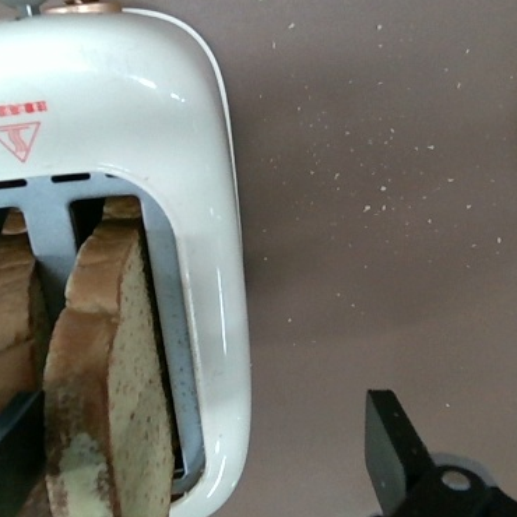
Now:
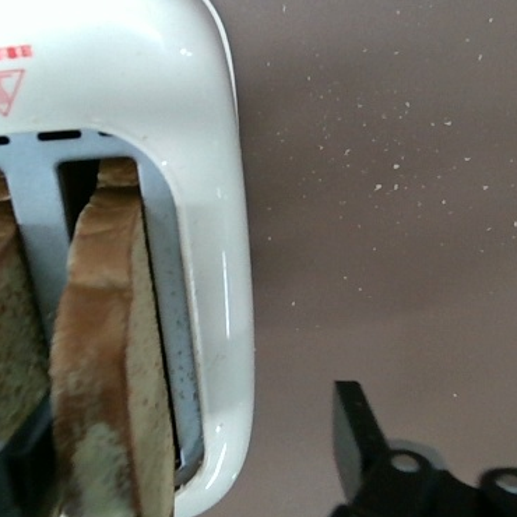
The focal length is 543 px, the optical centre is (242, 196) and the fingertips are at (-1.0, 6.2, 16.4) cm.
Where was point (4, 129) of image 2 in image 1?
[22, 173]
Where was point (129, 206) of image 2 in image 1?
[126, 238]
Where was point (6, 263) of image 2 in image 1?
[35, 287]
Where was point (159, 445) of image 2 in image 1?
[148, 456]
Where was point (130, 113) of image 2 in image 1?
[133, 158]
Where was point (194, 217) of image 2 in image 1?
[192, 246]
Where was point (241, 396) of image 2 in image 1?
[238, 408]
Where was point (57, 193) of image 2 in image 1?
[69, 228]
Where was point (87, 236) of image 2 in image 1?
[84, 267]
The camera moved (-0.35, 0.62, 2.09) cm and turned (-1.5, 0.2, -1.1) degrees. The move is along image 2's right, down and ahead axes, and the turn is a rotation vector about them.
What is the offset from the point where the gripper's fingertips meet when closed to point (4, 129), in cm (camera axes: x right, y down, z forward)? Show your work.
Same point in image 1: (22, 173)
Lens distortion: small
With the camera's turn undone = (22, 173) rotated by (1.5, -0.2, 1.1) degrees = (20, 154)
Parallax in y = 154 - 129 = 25 px
Pixels from centre = 154 - 196 = -42 px
Depth = (focal length × move down - pixels from centre × move ahead) / parallax = (543 × 0.62 - (-42) × 2.09) / 25 = (336.66 - (-87.78)) / 25 = 424.44 / 25 = 17.0 cm
Right of the camera = (x - centre x) × depth / focal length = (4 - 242) × 17.0 / 543 = -7.5 cm
Down from the camera = (y - centre y) × depth / focal length = (129 - 196) × 17.0 / 543 = -2.1 cm
Offset = (right, down, depth) - fingertips = (-7.5, -2.1, 17.0) - (-1.0, 6.2, 16.4) = (-6.5, -8.3, 0.6) cm
Between the fingers? no
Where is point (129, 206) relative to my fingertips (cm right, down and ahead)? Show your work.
Same point in image 1: (126, 238)
Lens distortion: small
With the camera's turn undone = (126, 238) rotated by (1.5, -0.2, 1.1) degrees = (124, 222)
Parallax in y = 222 - 206 = 16 px
Pixels from centre = 222 - 196 = 26 px
Depth = (focal length × move down - pixels from centre × move ahead) / parallax = (543 × 0.62 - 26 × 2.09) / 16 = (336.66 - 54.34) / 16 = 282.32 / 16 = 17.6 cm
Right of the camera = (x - centre x) × depth / focal length = (129 - 242) × 17.6 / 543 = -3.7 cm
Down from the camera = (y - centre y) × depth / focal length = (206 - 196) × 17.6 / 543 = 0.3 cm
Offset = (right, down, depth) - fingertips = (-3.7, 0.3, 17.6) - (-1.0, 6.2, 16.4) = (-2.7, -5.9, 1.2) cm
Between the fingers? no
